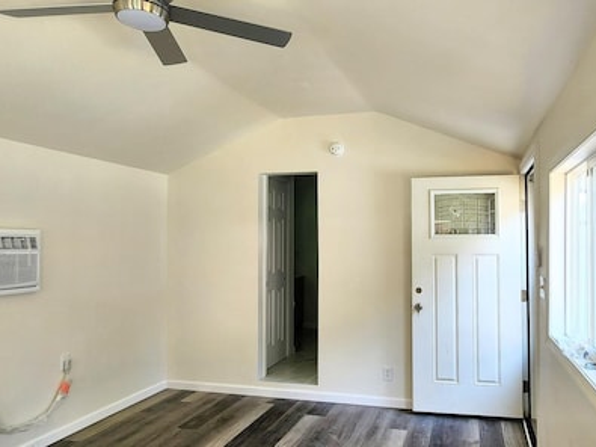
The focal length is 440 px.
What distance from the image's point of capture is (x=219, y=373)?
4223mm

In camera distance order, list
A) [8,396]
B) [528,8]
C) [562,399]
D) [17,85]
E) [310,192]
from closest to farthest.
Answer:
[528,8]
[562,399]
[17,85]
[8,396]
[310,192]

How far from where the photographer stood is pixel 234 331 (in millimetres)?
4170

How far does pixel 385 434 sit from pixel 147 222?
108 inches

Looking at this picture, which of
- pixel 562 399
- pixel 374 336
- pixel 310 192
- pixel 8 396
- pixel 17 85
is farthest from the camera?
pixel 310 192

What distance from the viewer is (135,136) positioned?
3496 mm

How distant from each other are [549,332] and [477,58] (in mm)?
1524

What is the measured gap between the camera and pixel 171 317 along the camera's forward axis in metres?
4.39

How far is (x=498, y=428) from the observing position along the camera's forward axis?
3.09 meters

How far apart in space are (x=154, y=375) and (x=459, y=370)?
2751mm

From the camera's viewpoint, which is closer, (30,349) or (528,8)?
(528,8)

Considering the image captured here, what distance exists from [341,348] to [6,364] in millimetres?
2330

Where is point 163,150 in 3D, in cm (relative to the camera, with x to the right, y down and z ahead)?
(-110, -61, 389)

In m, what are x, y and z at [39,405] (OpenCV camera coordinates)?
(-1.71, 1.23, 3.25)

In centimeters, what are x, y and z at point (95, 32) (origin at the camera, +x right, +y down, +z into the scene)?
(-98, -94, 234)

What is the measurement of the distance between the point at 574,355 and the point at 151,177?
12.1 feet

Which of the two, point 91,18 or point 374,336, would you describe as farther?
point 374,336

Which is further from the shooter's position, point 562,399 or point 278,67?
point 278,67

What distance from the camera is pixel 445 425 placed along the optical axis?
10.5 feet

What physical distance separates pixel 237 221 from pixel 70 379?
1746mm

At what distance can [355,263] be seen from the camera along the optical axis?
378cm

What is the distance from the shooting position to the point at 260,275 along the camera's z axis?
13.6ft

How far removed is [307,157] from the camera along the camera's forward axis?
3.97m
